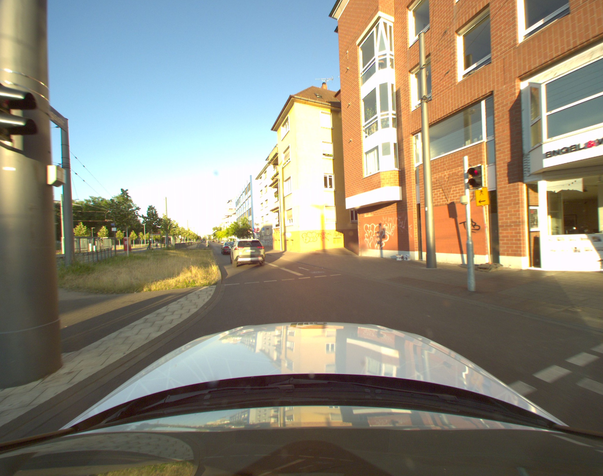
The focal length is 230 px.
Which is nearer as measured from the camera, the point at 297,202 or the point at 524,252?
the point at 524,252

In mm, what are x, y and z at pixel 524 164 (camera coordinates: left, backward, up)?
(-7540, -7766, 2450)

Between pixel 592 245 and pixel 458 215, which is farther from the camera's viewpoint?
pixel 458 215

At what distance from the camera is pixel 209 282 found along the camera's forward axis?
8.07 metres

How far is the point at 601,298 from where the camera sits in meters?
4.60

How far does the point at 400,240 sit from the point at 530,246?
210 inches

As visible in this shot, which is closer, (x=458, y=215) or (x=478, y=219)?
(x=478, y=219)

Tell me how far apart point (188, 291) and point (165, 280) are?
189cm

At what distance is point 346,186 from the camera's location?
15.4m

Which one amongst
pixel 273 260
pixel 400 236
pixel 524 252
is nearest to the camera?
pixel 524 252

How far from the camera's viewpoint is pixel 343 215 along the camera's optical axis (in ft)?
79.1

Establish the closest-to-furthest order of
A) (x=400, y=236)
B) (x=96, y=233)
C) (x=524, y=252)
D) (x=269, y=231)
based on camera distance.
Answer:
1. (x=524, y=252)
2. (x=400, y=236)
3. (x=269, y=231)
4. (x=96, y=233)

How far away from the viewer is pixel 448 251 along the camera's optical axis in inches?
401

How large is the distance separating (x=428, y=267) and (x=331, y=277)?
4105 mm

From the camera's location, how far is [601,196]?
8.84m

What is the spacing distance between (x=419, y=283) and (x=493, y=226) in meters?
4.46

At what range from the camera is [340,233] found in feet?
78.5

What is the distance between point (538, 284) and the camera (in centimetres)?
583

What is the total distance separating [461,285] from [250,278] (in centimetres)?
700

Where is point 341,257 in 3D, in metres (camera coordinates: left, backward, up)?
(-2.37, -14.94, -1.39)

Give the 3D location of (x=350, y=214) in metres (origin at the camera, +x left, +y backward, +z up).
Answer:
(-4.85, -24.45, 2.37)

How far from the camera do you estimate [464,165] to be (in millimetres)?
5971

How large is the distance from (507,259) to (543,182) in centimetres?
317
